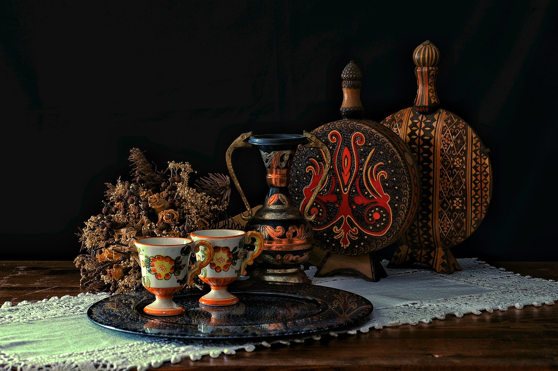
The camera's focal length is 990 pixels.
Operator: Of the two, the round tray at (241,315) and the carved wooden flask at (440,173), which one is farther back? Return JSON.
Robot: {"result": "carved wooden flask"}
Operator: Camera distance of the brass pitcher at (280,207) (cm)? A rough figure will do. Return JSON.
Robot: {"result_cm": 119}
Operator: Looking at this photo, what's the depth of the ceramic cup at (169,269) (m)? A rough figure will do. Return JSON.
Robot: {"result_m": 1.03}
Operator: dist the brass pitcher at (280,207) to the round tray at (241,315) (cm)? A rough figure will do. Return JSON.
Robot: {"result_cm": 19}
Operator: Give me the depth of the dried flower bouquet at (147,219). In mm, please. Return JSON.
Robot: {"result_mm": 1186}
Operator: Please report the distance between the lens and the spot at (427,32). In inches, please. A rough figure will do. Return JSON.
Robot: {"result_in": 54}
